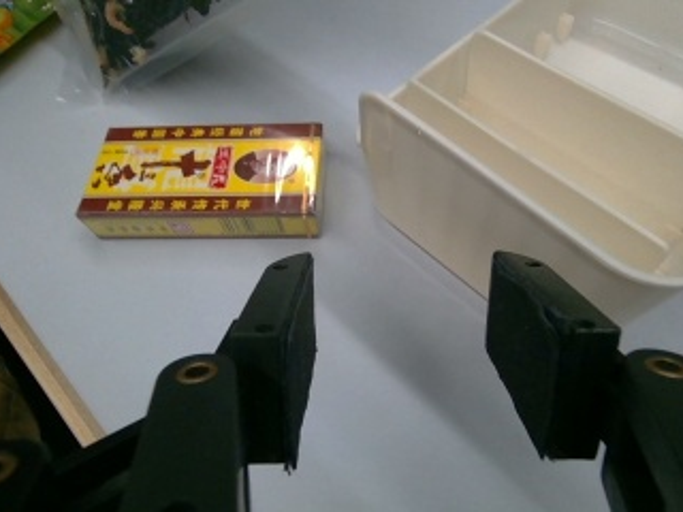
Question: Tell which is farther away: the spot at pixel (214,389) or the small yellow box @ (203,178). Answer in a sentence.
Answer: The small yellow box @ (203,178), it's more distant.

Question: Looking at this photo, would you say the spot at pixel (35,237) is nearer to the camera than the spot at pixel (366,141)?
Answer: No.

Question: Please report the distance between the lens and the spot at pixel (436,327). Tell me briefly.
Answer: About 21.3cm.

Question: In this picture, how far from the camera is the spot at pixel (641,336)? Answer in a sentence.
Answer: That's 20.4cm.

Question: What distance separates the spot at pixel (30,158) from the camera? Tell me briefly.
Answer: Somewhere near 28.7cm.

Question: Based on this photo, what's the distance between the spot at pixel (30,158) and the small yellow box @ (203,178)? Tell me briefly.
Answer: Approximately 12.9cm.

